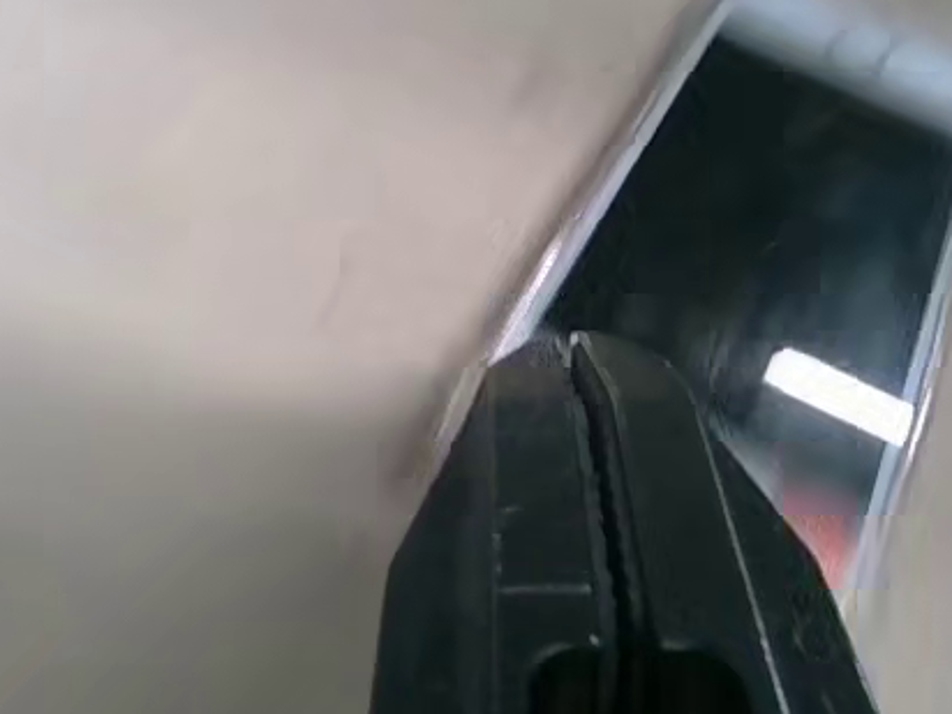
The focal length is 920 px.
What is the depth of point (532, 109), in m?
0.147
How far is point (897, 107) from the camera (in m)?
0.160
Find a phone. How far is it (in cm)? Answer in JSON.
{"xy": [772, 232], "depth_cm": 14.1}
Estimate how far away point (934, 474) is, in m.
0.122
